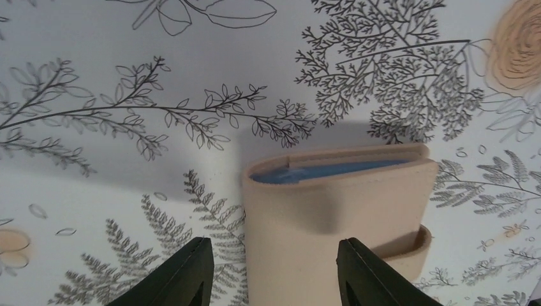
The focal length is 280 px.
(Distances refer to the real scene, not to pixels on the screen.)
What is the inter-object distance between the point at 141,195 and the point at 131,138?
0.023 m

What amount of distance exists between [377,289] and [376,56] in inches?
2.85

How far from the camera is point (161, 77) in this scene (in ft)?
0.279

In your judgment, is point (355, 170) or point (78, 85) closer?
point (78, 85)

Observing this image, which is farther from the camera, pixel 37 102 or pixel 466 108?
pixel 466 108

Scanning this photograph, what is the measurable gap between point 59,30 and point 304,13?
6.9cm

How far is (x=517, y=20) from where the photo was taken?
97 millimetres

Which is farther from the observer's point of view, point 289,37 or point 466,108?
point 466,108

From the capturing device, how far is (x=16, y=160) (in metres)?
0.089

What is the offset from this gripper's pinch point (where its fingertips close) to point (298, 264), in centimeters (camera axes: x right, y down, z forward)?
(0.9, 1.0, 1.3)

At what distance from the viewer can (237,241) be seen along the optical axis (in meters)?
0.123

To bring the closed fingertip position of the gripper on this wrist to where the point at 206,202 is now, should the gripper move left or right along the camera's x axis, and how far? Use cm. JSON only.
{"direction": "left", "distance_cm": 2.8}

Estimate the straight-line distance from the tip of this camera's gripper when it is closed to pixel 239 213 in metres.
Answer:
0.027

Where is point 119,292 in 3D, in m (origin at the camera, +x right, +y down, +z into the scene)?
(-0.069, 0.064, 0.125)

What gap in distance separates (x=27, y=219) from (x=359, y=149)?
0.126 m

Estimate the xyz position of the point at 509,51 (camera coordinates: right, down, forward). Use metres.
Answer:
(0.089, -0.038, 0.102)

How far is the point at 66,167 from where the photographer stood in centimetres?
9.3

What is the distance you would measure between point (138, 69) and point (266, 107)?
4.2cm

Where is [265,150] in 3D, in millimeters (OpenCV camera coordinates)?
(-2, -1, 104)

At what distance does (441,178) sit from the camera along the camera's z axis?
0.417ft

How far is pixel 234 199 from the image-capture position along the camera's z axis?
11.2cm

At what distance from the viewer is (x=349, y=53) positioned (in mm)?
92

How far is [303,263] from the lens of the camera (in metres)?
0.108

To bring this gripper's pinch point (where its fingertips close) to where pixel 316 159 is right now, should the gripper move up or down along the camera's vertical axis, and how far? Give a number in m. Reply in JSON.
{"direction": "up", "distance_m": 0.032}
